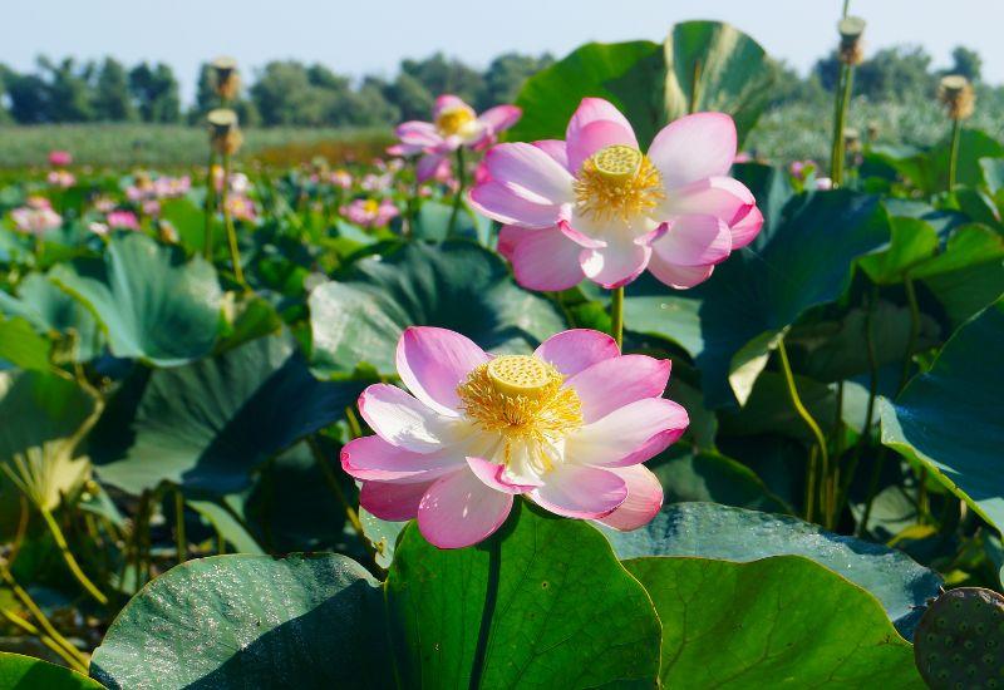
1. In three-dimensional space, how far apart are the pink lotus petal near (628,434) and the yellow seed pod near (520,375)? Roughly is fine.
About 7 cm.
2. What's the overall length of the pink lotus flower near (512,433)? Roughly is fine.
About 19 cm.
3. Quick check: the yellow flower center near (522,404) wider than 3.8 cm? Return a boolean.
True
4. How far is the pink lotus petal near (628,434) from where the picture was taken? Roughly is fine.
About 82 cm.
5. Could you tell me how long the yellow seed pod near (520,375) is in the real world? Roughly is fine.
About 4 cm.
